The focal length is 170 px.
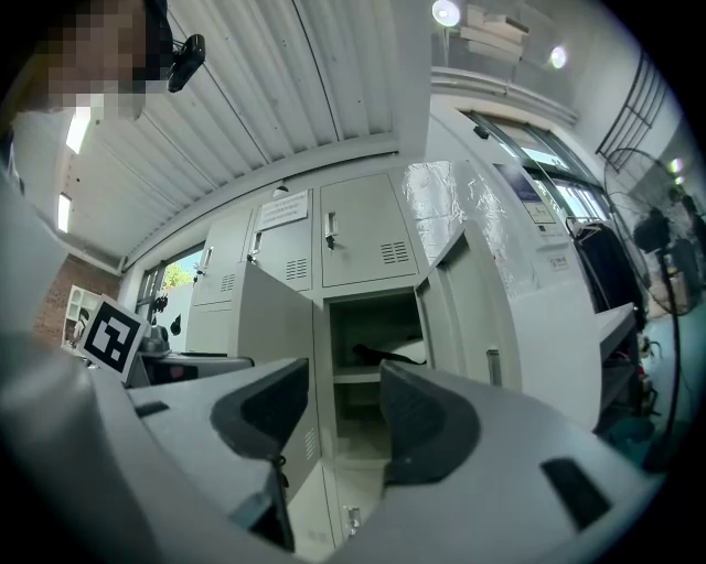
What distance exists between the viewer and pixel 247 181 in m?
1.374

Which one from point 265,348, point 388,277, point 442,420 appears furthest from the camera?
point 388,277

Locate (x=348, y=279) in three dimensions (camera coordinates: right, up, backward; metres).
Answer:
(0.009, 0.007, -0.449)

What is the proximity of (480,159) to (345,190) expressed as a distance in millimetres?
1540

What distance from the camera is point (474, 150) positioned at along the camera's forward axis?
1.119m

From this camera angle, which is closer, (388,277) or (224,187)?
(388,277)

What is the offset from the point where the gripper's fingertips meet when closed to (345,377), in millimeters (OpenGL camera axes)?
(10, -196, -296)

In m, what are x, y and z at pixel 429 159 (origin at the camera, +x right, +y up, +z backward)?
(0.731, 1.060, -1.161)

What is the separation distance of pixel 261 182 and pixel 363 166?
0.962 metres

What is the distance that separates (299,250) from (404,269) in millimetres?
321

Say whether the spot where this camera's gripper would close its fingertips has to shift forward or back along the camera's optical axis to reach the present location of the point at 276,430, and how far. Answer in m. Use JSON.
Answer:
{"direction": "back", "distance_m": 0.047}

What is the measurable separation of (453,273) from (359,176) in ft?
1.750

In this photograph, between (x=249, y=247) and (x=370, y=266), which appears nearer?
(x=370, y=266)

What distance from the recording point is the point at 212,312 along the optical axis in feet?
1.695

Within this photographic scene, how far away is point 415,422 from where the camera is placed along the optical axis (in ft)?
0.189

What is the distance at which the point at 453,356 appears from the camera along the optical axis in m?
0.229

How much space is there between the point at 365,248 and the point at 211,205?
1.972 meters

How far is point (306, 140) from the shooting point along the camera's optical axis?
1232 mm

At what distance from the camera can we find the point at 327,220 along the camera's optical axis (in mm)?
533

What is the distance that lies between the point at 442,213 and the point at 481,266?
0.486 m

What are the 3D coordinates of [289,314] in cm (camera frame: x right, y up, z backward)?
(-11.1, -6.6, -32.5)

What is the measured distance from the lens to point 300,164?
1290 millimetres

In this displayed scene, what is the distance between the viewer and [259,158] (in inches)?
51.07

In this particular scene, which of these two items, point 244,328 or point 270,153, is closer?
point 244,328

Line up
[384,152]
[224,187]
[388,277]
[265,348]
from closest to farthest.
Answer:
[265,348]
[388,277]
[384,152]
[224,187]

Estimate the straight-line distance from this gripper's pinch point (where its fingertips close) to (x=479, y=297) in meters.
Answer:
0.192

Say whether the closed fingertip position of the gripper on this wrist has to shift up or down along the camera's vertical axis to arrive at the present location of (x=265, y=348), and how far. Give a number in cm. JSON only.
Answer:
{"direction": "down", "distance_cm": 4.9}
